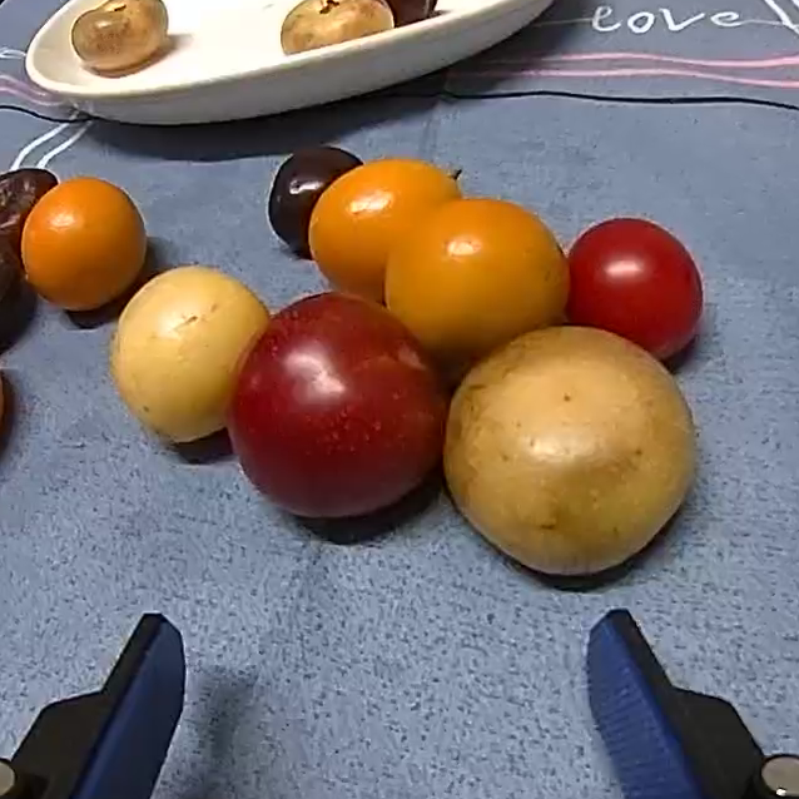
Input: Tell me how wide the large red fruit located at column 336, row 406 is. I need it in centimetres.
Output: ~4.0 cm
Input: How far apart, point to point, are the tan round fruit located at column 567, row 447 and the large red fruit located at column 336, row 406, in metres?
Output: ~0.040 m
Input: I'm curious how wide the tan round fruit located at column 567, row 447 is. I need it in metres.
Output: ~0.044 m
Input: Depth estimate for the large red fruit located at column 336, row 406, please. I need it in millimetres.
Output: ~131 mm
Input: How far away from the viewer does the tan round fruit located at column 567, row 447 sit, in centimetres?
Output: ~12.2 cm
